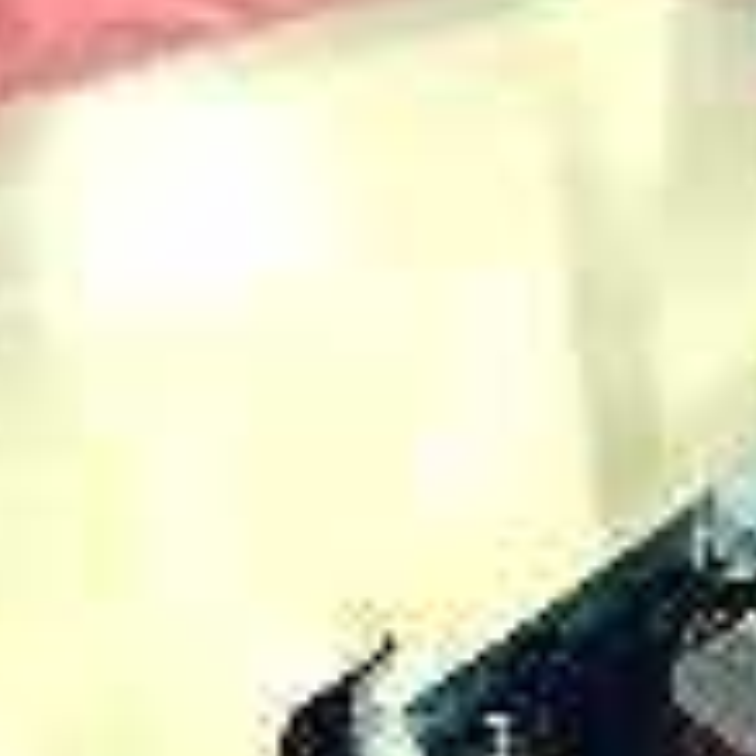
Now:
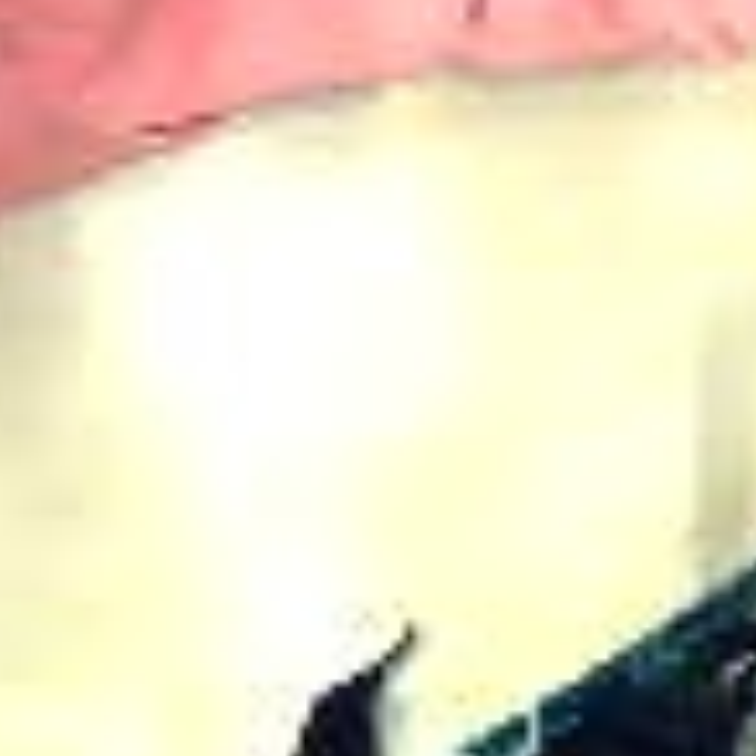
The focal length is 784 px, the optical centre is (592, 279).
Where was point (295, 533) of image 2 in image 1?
[162, 533]
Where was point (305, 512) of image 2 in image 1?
[170, 512]
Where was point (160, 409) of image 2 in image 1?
[0, 425]
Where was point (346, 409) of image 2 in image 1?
[201, 404]
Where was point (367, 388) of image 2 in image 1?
[221, 381]
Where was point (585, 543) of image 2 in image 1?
[483, 511]
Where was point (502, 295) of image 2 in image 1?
[364, 269]
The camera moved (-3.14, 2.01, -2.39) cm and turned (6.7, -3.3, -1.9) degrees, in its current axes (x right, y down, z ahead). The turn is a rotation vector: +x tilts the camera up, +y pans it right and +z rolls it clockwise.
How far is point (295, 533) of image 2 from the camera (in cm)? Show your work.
In image 1: (162, 533)
Lens distortion: too large to triangulate
Depth by eye ≈ 26.1 cm
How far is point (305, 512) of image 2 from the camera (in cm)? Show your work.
In image 1: (170, 512)
Lens distortion: too large to triangulate
Depth by eye ≈ 26.3 cm
